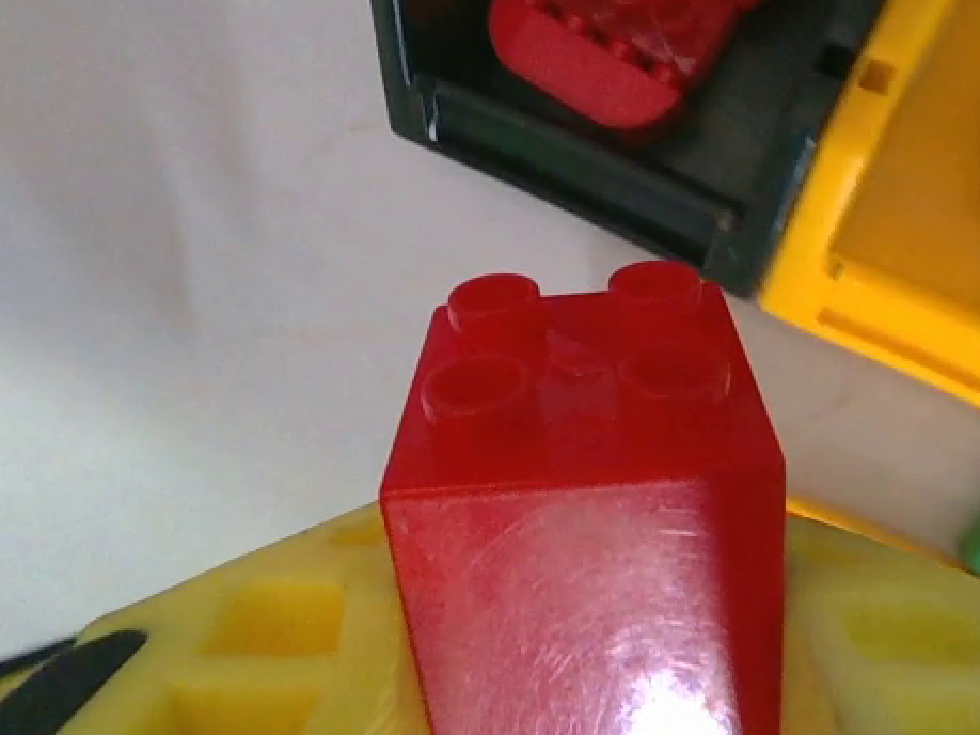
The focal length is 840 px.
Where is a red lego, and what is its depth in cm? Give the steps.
Location: (581, 490)
Edges: (383, 508), (782, 508)
Size in pixels = 782 - 383 = 399 px
Real size ≈ 3.1 cm
Distance from the camera = focal length · real size / size in pixels = 840 · 3.1 / 399 = 6.5 cm
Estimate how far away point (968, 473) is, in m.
0.240
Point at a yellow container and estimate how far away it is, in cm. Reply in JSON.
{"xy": [876, 242], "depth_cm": 24.4}
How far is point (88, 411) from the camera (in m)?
0.312
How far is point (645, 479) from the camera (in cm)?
6.4
